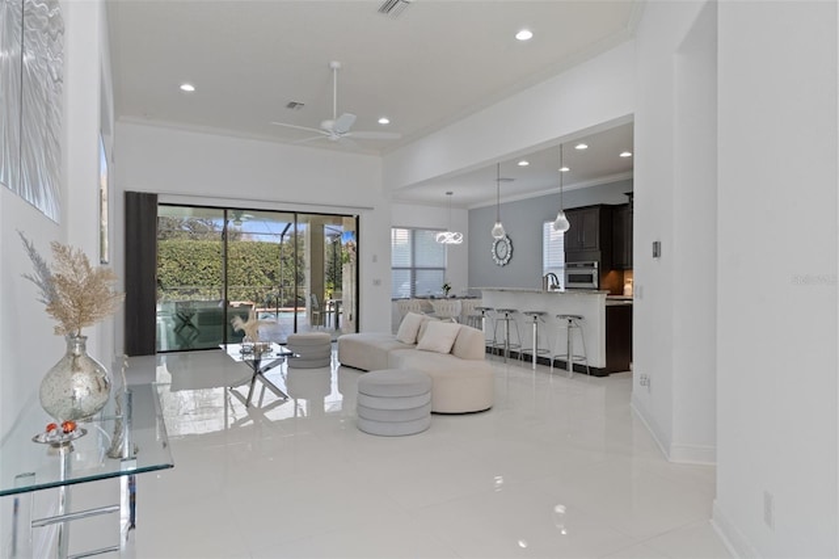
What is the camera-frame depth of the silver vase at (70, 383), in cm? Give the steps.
Edge pixels: (74, 335), (74, 421)
True size across the line of sight ≈ 28.2 cm
Size in the image = 421 - 335 = 86 px
Focal length ≈ 520 px
Depth = focal length × true size / size in the image = 520 × 28.2 / 86 = 170.5 cm
